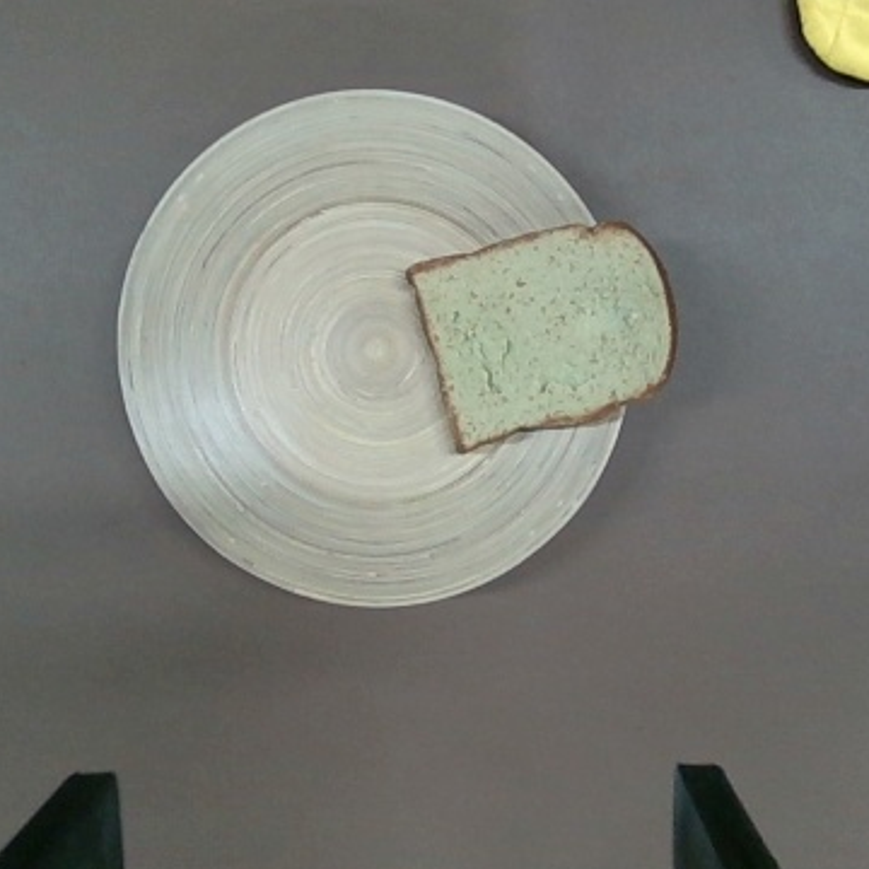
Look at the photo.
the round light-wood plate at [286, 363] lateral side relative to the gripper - left
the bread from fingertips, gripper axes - 2.3 inches to the right, 3.4 inches up, 14.9 inches forward
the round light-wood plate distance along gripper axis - 16.7 inches
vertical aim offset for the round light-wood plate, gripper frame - 2.7 inches up
